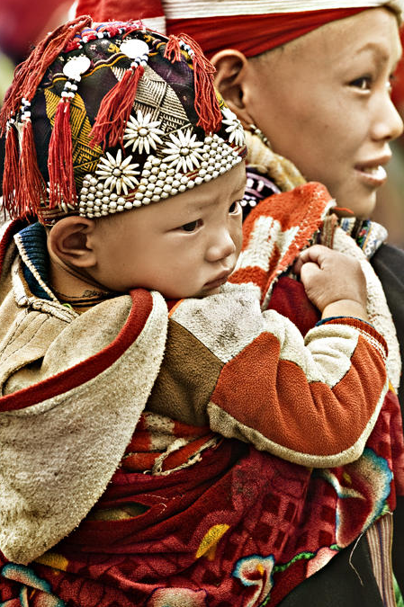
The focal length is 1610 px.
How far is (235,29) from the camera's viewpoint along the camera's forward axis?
10.4 feet

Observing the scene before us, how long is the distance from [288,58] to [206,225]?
2.82 ft

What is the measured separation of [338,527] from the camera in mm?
2620

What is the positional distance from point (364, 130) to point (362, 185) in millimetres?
164

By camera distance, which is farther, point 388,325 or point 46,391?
point 388,325

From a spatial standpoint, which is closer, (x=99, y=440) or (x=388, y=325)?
(x=99, y=440)

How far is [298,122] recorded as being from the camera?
3227 millimetres

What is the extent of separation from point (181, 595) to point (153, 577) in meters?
0.05

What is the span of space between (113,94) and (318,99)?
3.30ft

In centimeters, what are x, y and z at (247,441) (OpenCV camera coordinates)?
(7, 21, 242)

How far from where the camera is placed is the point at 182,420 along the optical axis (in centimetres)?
238

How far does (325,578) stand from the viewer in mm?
2596

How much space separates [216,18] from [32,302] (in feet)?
3.18

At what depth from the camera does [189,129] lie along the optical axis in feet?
7.61

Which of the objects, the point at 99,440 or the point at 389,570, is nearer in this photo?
the point at 99,440

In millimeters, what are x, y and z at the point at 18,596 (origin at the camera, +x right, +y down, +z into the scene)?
(-270, 431, 2371)

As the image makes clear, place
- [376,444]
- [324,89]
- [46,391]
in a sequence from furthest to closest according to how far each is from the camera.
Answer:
[324,89] → [376,444] → [46,391]

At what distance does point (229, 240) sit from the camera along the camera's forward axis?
8.01 feet

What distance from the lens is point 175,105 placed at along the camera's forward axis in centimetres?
231

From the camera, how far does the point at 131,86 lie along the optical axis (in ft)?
7.40

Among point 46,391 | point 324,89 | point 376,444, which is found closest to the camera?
point 46,391

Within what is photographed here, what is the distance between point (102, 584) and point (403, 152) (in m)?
4.23

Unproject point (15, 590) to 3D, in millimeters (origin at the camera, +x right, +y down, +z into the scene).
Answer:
(-275, 423, 2379)
